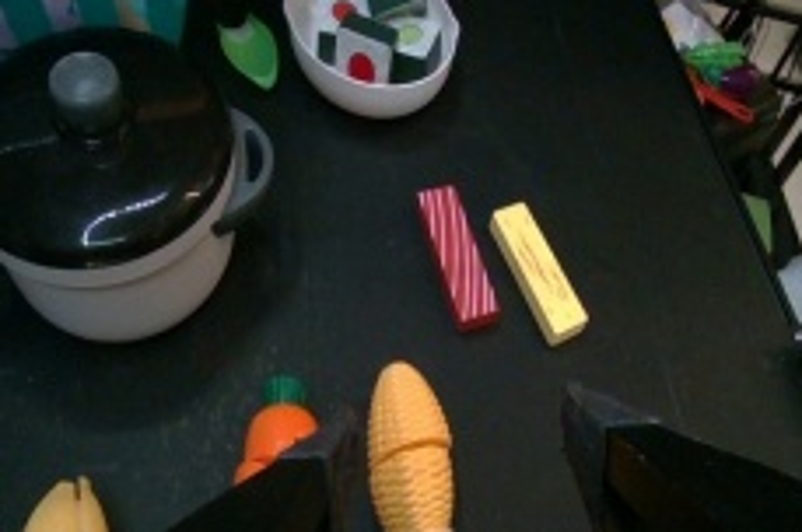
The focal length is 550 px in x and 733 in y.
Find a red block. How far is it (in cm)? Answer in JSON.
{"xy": [460, 253], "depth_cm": 32.3}
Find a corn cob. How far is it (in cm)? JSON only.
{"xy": [415, 463], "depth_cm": 23.6}
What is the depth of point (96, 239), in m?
0.217
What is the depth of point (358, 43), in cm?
34.4
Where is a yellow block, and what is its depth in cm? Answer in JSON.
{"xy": [537, 271], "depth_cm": 33.2}
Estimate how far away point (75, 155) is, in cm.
22.4
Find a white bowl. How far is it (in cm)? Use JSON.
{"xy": [323, 43], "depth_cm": 36.0}
